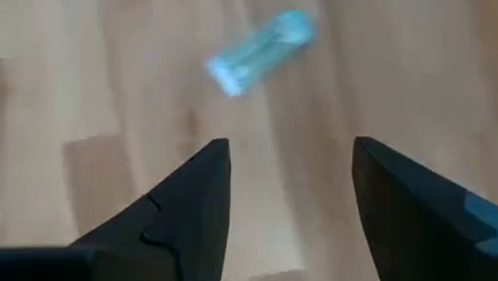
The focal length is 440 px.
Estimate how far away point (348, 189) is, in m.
0.257
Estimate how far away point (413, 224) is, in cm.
7.3
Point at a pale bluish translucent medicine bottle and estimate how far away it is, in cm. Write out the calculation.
Pixel: (238, 66)
Edges: (219, 81), (307, 14)
Span in the image = sqrt((307 - 219)**2 + (81 - 14)**2) = 111 px
Actual span ~ 6.5 cm
Distance from the camera = focal length * actual span / span in the image = 440 * 6.5 / 111 = 25.8 cm
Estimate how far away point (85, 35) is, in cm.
27.9
